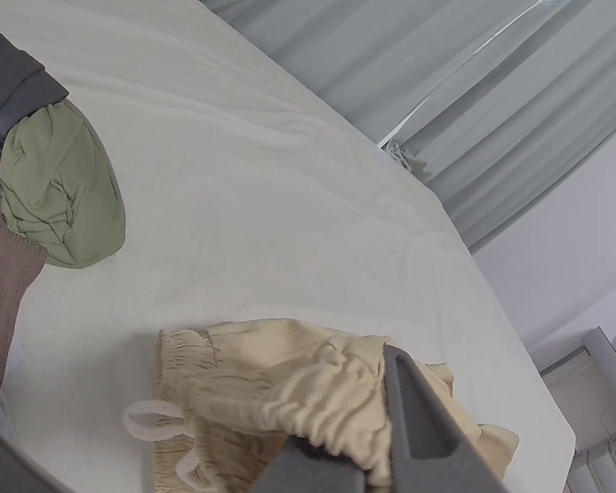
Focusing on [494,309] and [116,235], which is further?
[494,309]

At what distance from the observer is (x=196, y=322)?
0.241 meters

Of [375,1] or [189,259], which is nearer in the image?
[189,259]

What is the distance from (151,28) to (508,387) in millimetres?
1123

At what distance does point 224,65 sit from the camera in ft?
1.904

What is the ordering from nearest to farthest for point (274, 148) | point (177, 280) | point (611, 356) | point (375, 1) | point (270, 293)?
point (177, 280)
point (270, 293)
point (274, 148)
point (375, 1)
point (611, 356)

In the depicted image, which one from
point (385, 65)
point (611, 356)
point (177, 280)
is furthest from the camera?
point (611, 356)

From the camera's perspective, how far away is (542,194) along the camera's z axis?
1.639 meters

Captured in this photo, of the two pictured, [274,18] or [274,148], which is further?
[274,18]

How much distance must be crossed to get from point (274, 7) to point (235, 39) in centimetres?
21.3

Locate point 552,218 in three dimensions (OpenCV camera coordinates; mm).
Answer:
(1777, -155, 1580)

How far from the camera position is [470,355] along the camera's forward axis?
0.535 metres

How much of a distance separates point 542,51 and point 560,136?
68.0 centimetres

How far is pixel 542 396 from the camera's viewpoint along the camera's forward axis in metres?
0.698

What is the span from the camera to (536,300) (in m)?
1.664

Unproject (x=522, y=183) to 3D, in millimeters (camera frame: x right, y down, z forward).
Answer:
(1416, -391, 1499)

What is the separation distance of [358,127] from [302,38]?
48.1 centimetres

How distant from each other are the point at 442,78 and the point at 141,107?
121.2cm

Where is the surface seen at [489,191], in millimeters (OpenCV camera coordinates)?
(1164, -336, 1558)

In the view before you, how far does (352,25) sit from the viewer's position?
863 millimetres

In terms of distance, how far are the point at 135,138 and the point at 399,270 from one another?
0.503m

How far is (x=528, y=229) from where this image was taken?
5.630ft

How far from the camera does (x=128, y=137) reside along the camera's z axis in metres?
0.290
